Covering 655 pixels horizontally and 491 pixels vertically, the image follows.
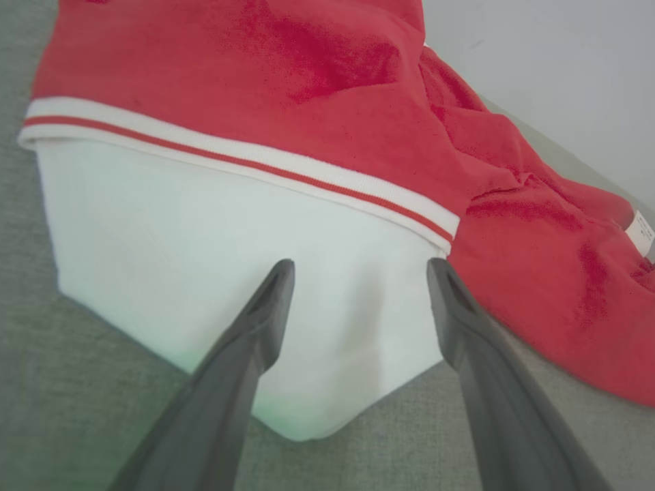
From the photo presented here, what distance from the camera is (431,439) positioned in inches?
4.86

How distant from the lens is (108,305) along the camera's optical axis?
10.0 cm

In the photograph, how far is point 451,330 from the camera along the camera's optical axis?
0.264ft

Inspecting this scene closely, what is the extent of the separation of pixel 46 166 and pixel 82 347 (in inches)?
2.35

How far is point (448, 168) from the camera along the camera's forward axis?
15.0 centimetres

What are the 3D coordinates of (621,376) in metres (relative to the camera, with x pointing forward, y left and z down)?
(0.176, -0.179, 0.080)

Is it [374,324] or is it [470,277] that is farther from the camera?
[470,277]

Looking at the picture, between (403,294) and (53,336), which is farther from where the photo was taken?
(403,294)

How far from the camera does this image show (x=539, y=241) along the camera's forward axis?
196 mm

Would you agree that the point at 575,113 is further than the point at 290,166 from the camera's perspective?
Yes

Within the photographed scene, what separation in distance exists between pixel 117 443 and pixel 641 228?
1.075 ft

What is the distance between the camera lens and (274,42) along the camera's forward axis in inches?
6.18

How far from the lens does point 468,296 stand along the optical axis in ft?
0.281

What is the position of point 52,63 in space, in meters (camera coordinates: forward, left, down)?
(0.120, 0.096, -0.064)

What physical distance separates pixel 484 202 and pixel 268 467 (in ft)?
0.539

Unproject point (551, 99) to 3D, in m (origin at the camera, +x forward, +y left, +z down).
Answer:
(0.496, -0.357, -0.235)

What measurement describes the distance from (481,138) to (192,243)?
18.7 cm

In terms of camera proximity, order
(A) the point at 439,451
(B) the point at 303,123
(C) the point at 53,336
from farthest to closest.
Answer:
(B) the point at 303,123 > (A) the point at 439,451 > (C) the point at 53,336

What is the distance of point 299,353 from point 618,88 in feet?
2.143

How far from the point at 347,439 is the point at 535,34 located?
1.817ft

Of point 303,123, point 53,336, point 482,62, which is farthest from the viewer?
point 482,62

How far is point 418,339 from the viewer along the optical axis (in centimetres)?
13.4

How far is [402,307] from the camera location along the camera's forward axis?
13.4 cm
